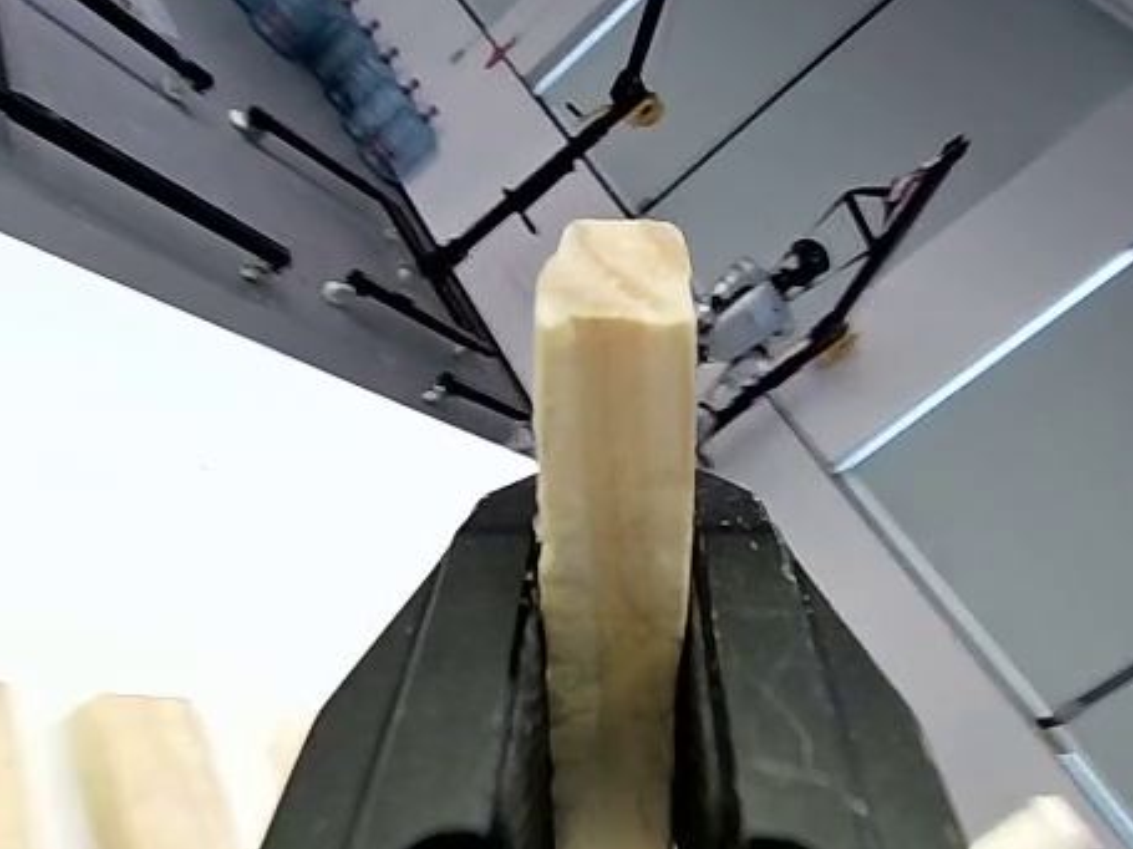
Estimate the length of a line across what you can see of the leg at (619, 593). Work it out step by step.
Actual span ≈ 1.3 cm
Edges: (541, 593), (688, 593)
Span in the image = 688 - 541 = 147 px
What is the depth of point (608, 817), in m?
0.072
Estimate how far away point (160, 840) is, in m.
0.228
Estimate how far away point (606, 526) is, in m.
0.063
